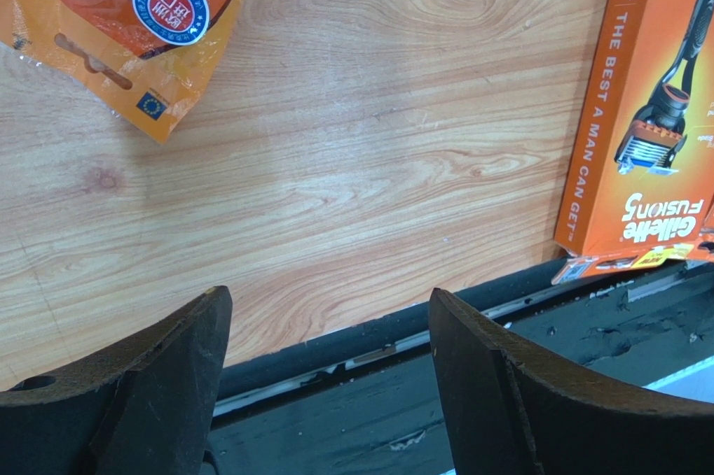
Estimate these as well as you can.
* **sideways alignment to the narrow orange BIC blister pack at (133, 38) (inches; count left as positive):** 2.8
* **fingers to the narrow orange BIC blister pack at (133, 38) forward along the gripper's pointing direction (inches):** 3.0
* **lateral correction for the box at (681, 50):** right
* **approach-axis distance from the fingertips to the box at (681, 50) (inches):** 5.8
